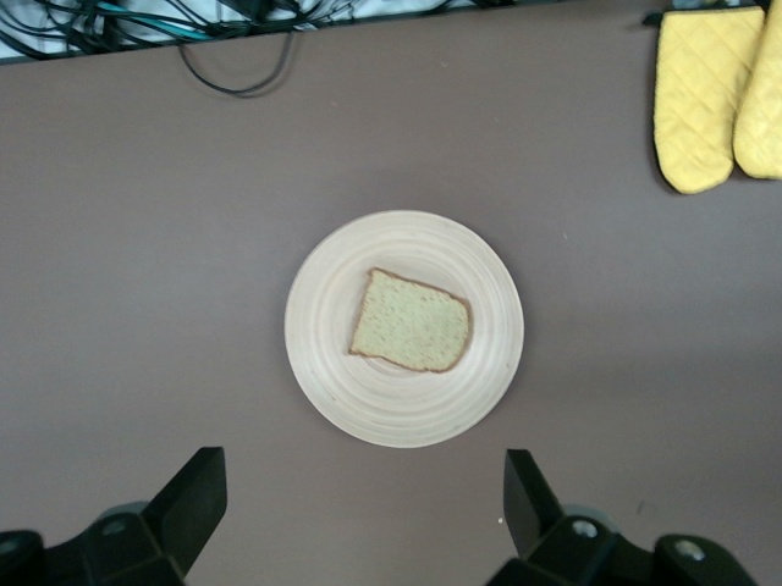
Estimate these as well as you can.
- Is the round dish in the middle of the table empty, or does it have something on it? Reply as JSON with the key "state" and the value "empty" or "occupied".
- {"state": "occupied"}
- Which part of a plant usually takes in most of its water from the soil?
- A plant usually takes in most of its water through its roots.
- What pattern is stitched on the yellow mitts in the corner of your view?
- The yellow mitts have a quilted diamond pattern.
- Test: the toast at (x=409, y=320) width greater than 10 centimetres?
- Yes.
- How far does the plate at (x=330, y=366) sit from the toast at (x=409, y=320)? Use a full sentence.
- The Euclidean distance from the toast at (x=409, y=320) to the plate at (x=330, y=366) measures 12.4 centimetres.
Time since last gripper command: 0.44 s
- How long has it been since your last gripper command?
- 0.44 s
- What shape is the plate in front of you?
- The plate is round.
